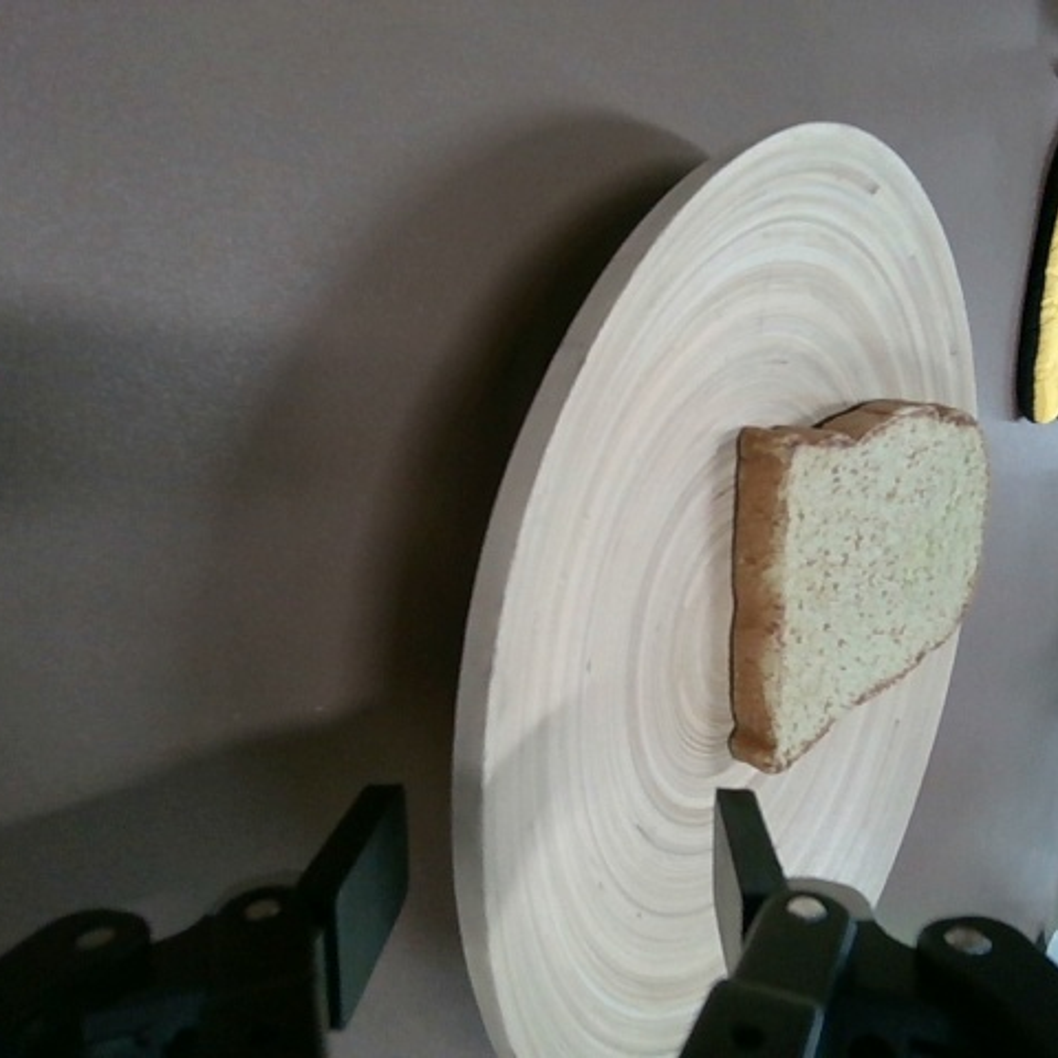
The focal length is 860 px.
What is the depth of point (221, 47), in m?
0.140
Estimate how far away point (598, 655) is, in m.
0.223
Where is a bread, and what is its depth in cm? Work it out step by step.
Position in the image: (860, 508)
Edges: (853, 705), (866, 404)
Size in the image = √((866 − 853)² + (705 − 404)²) = 301 px
Real size ≈ 11.2 cm
Distance from the camera = focal length × real size / size in the image = 860 × 11.2 / 301 = 32.0 cm
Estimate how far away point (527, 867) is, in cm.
19.2
